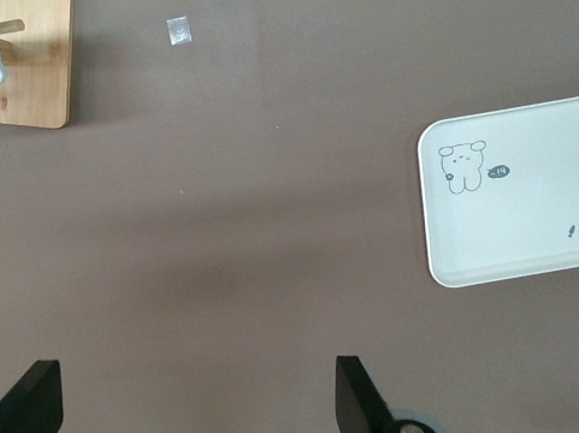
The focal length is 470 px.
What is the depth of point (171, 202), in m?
0.583
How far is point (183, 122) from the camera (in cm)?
56.6
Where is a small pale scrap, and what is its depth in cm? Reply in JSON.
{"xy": [181, 36], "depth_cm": 54.9}
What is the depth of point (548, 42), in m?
0.557
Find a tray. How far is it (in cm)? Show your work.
Location: (518, 181)
Edges: (508, 109), (536, 272)
Span in pixels = sqrt((536 - 508)^2 + (272 - 109)^2) = 165 px
Real span: about 21.6 cm
Depth = focal length * real span / span in pixels = 470 * 21.6 / 165 = 61.5 cm
